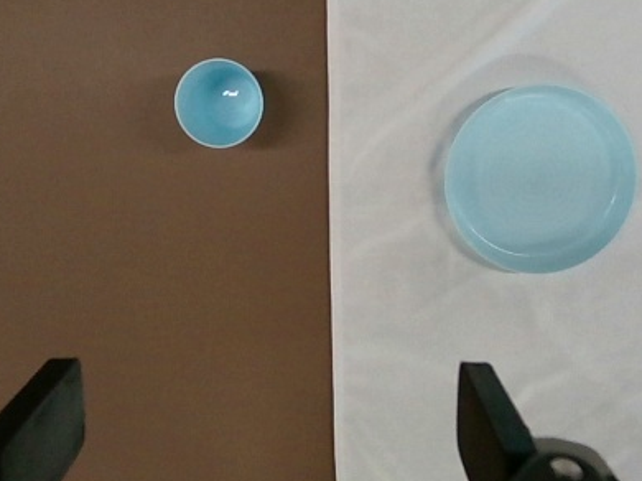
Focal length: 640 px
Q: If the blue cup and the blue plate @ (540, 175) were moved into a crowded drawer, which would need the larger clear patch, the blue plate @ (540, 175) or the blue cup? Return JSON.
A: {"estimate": "the blue plate"}
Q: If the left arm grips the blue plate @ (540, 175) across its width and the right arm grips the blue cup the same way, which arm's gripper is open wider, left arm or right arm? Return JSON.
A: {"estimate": "left arm"}
